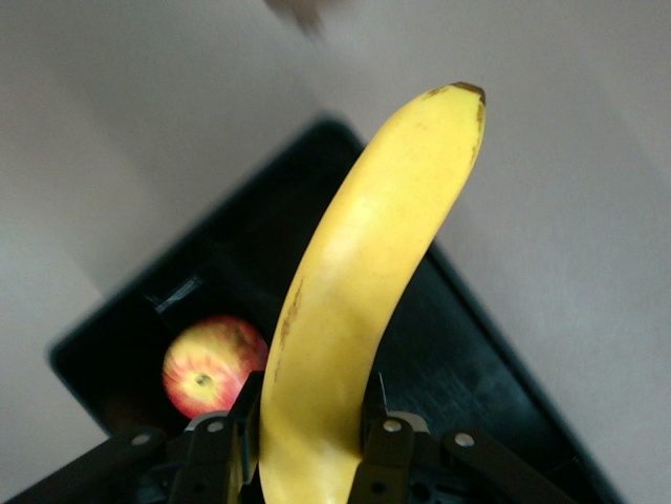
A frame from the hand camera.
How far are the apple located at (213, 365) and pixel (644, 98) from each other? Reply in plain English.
My estimate is 13.1 inches.
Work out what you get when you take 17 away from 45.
Taking 17 away from 45 leaves 28.
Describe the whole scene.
A black gripper holds a yellow banana upright in the view, above a dark rectangular tray. A red and yellow apple sits in the tray, which rests on a plain light grey surface. A small blurry brownish shape is partly visible at the top edge.
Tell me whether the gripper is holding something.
Yes, there is something between the gripper's jaws.
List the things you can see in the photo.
I can see a banana, an apple, a dark tray, a light grey surface, the black gripper jaws and a blurry brownish shape at the top edge.
